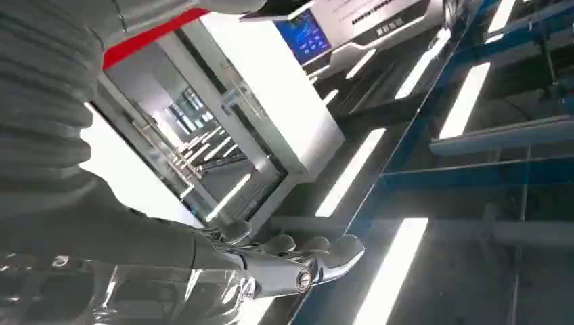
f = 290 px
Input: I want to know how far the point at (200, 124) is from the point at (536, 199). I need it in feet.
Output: 11.8
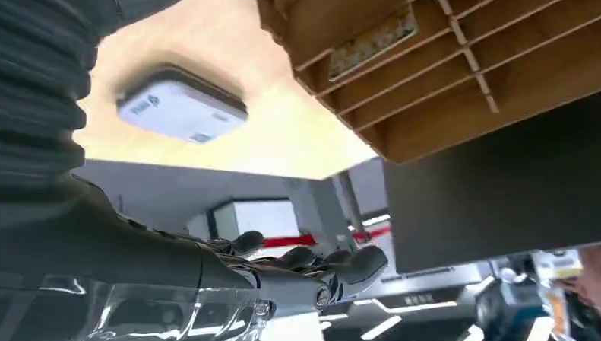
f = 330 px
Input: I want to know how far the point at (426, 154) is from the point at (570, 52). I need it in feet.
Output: 0.4
